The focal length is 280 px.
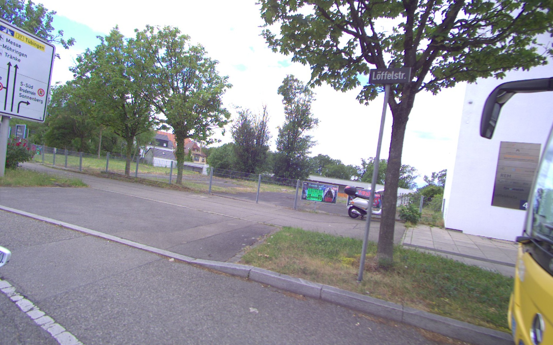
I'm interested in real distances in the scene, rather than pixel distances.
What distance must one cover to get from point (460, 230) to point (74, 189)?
13.4 meters

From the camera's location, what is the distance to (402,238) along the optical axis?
7.29m

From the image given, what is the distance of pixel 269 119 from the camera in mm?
39592

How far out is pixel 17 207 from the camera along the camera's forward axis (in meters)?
6.48

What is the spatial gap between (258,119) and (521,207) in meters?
35.7

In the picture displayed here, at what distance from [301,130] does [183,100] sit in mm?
25453

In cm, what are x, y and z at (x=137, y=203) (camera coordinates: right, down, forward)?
(-424, 68, 863)

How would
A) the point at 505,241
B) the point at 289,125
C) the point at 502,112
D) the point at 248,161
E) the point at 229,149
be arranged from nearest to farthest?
1. the point at 502,112
2. the point at 505,241
3. the point at 289,125
4. the point at 248,161
5. the point at 229,149

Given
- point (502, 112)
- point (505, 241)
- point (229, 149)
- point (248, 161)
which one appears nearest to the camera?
point (502, 112)

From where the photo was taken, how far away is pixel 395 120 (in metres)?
4.56

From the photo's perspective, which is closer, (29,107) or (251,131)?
(29,107)

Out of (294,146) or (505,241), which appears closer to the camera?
(505,241)

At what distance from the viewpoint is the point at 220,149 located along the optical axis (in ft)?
152

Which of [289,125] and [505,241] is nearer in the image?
[505,241]

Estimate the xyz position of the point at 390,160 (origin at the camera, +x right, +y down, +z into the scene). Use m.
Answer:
(1.86, -0.31, 4.68)

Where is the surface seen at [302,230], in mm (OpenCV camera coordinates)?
(587, 1143, 6660)

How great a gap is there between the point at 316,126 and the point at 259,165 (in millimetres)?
8985

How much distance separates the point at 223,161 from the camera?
4569 cm

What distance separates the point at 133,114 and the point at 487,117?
18048 mm

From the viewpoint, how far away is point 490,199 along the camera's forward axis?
913 centimetres

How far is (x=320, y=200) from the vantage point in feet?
35.9

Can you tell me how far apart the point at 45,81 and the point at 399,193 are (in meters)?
13.4

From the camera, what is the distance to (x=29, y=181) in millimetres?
9783
